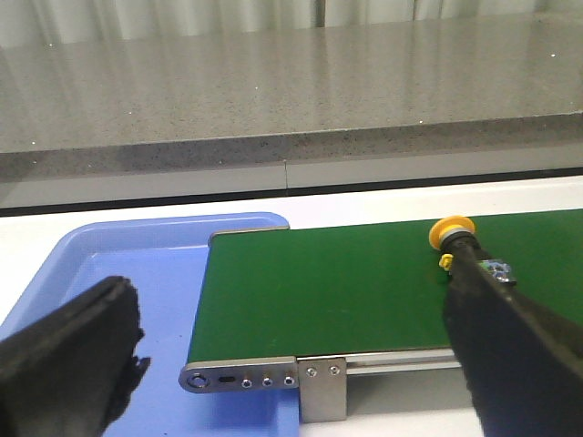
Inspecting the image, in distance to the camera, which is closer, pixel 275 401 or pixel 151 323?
pixel 275 401

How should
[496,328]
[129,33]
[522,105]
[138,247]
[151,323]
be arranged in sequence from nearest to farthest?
[496,328] → [151,323] → [138,247] → [522,105] → [129,33]

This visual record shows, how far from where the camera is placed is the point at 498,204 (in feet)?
1.897

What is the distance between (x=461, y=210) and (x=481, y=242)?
175mm

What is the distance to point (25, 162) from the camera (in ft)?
1.890

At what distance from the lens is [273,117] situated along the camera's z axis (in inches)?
24.07

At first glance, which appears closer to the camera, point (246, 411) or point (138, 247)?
point (246, 411)

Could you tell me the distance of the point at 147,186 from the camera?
603 millimetres

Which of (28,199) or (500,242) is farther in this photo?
(28,199)

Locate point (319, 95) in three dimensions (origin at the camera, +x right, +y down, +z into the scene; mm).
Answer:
(41, -158, 673)

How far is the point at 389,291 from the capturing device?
1.177 ft

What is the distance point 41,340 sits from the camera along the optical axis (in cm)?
8.0

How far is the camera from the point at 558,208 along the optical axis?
56.3 cm

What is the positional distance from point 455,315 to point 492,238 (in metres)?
0.326

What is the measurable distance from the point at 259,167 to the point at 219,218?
10.1 cm

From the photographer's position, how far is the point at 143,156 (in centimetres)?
57.6

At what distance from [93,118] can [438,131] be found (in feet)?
1.550

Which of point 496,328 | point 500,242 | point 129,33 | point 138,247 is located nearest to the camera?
point 496,328

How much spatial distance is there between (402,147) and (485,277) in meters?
0.489

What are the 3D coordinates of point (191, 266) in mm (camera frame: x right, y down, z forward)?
(-112, 74, 503)

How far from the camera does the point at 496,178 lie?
0.612 m

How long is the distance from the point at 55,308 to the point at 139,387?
0.146m

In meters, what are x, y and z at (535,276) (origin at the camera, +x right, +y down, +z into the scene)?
(0.194, 0.061, 0.362)
